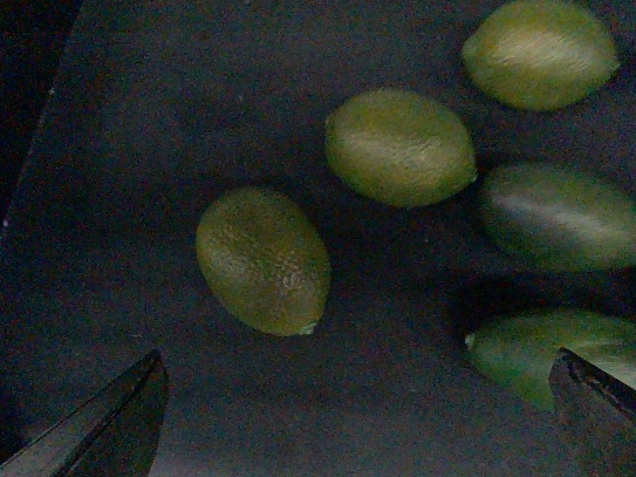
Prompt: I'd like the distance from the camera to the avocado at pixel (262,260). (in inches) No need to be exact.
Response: Somewhere near 9 in.

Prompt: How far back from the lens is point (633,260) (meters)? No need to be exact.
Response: It's roughly 0.23 m from the lens.

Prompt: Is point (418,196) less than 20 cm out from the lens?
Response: no

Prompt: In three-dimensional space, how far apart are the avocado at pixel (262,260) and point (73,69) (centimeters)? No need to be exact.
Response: Roughly 24 cm.

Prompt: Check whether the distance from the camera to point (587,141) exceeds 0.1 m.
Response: yes

